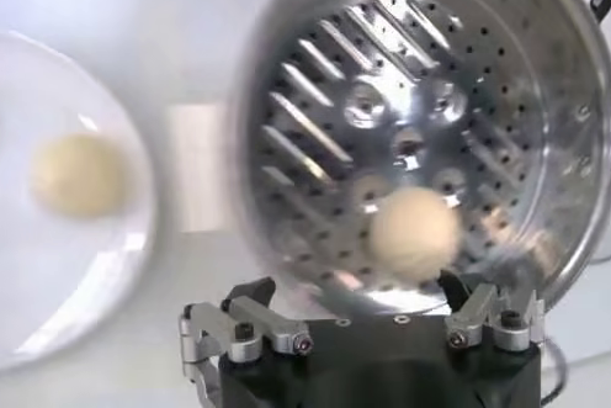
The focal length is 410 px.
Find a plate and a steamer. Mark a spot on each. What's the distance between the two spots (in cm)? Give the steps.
Plate: pixel (1, 263), depth ~ 39.6 cm
Steamer: pixel (346, 84), depth ~ 32.4 cm
Offset across the image ~ 37.3 cm
Depth offset = 39.6 - 32.4 = 7.2 cm
Total distance = sqrt(offset across the image**2 + depth offset**2) = sqrt(37.3**2 + 7.2**2) = 38.0 cm
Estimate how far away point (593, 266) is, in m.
0.590
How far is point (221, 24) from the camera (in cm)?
43.1
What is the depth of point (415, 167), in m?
0.345
